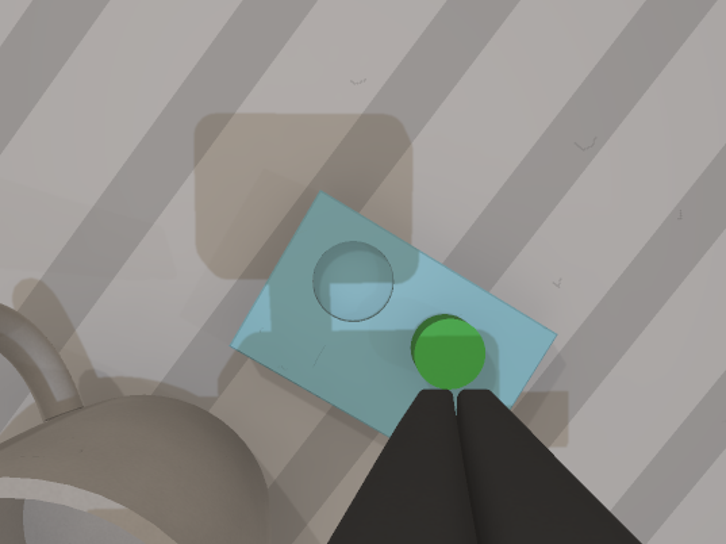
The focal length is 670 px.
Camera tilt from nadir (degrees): 3
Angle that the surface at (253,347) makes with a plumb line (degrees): 90
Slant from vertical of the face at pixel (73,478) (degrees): 0
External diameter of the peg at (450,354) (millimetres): 18
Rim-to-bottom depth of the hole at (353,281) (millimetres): 4
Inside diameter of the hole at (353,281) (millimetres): 21
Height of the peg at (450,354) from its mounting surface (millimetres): 10
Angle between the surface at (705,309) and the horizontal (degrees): 0
